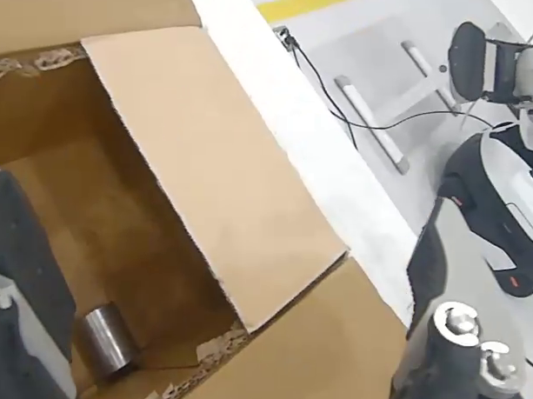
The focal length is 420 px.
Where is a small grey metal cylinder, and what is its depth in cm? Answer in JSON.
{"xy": [103, 340], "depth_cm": 32.8}
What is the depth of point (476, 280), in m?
0.098
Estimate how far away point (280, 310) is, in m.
0.288
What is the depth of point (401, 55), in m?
2.201
